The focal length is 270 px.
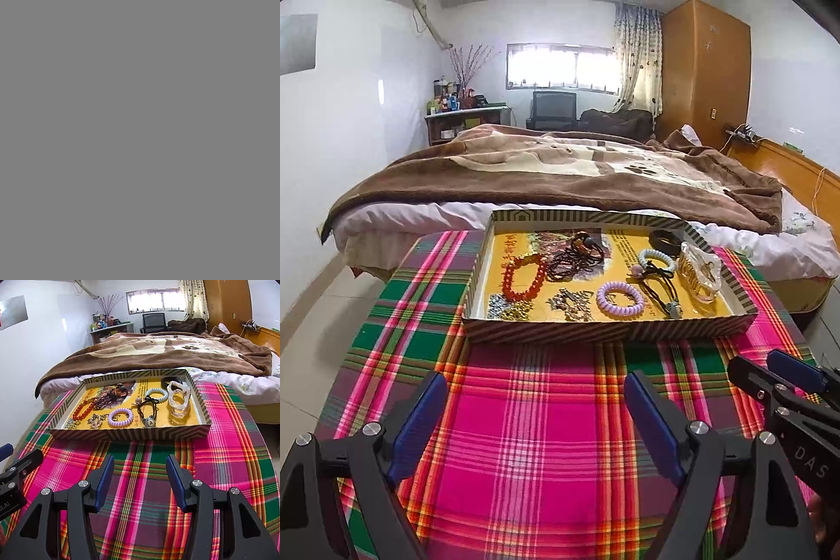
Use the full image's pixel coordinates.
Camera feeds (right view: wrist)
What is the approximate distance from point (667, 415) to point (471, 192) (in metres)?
0.647

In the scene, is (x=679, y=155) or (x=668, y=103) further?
(x=668, y=103)

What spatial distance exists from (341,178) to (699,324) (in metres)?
1.703

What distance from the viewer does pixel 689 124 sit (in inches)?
65.58

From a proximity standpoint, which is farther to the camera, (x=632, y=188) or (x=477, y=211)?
(x=632, y=188)

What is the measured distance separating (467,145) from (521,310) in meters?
0.919

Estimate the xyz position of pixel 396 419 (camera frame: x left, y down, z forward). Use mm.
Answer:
(54, 46, 67)

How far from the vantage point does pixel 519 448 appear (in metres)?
0.162

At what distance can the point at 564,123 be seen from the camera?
2.275 metres

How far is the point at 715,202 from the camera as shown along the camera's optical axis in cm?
84.3

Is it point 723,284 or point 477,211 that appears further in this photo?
point 477,211

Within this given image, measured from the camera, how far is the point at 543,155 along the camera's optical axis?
0.955m

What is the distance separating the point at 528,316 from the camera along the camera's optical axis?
263 mm

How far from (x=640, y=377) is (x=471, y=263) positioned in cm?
28.2

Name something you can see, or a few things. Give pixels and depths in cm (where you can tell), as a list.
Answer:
- dark bead strand (570,263)
- plaid cloth (540,431): 17.5 cm
- brown blanket (561,168): 88.6 cm
- purple coil hair tie (620,300)
- shallow striped cardboard tray (605,331): 23.1 cm
- red bead bracelet (525,278)

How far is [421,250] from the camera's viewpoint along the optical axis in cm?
35.8

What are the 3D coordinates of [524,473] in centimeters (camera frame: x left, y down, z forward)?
(2.2, 13.3, 14.7)

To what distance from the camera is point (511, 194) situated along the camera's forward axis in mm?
621
